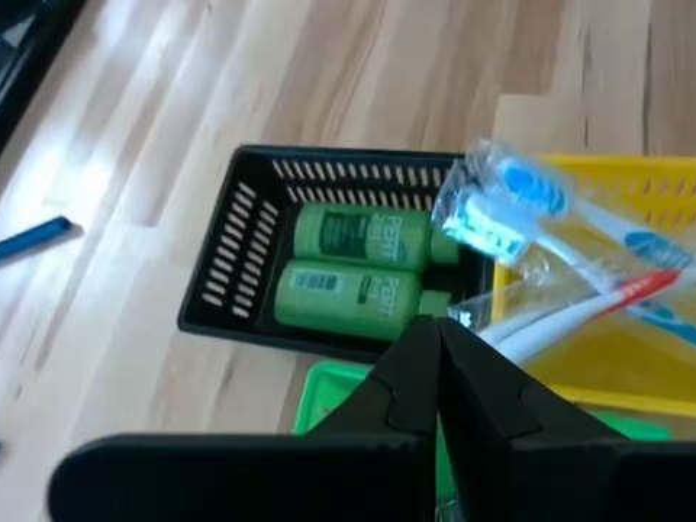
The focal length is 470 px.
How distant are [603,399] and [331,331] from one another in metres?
0.14

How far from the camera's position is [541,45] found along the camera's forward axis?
0.31 m

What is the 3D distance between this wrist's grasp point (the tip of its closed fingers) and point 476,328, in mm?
98

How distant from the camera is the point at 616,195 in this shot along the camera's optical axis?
21.8 centimetres

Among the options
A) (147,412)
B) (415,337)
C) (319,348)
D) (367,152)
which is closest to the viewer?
(415,337)

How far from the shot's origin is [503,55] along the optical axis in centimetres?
31.9

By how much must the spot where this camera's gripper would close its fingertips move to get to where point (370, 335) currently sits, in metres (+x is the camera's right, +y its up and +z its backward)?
(-0.008, -0.020, -0.146)

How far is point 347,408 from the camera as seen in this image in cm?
6.6

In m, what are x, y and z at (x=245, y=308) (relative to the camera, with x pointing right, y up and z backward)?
(-0.060, -0.028, -0.288)

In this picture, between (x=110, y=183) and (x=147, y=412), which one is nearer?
(x=147, y=412)

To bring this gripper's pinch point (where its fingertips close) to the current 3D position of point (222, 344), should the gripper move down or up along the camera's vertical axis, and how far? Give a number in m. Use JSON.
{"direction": "down", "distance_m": 0.032}

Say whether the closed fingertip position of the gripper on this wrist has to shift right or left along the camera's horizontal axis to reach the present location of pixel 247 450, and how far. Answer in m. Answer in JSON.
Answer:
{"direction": "left", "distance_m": 0.028}

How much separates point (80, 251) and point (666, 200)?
381mm

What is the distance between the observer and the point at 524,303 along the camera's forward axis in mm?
194

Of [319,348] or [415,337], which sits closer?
[415,337]

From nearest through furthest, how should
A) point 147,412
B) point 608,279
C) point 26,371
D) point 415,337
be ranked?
point 415,337 → point 608,279 → point 147,412 → point 26,371

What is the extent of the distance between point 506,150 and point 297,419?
0.484 ft

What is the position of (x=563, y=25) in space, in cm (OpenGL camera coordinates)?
(15.0, 16.5, -31.4)

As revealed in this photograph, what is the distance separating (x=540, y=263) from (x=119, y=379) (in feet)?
0.88

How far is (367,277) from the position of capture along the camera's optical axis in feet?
0.85

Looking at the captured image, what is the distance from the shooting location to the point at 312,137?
34.1cm

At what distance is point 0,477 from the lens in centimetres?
31.2

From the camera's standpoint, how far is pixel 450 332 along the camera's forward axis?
94 mm

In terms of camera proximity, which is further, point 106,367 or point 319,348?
point 106,367

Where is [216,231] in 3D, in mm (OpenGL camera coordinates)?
(-72, 16, -269)

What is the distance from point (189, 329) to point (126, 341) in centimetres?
10.1

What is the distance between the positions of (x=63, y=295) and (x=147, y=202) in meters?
0.09
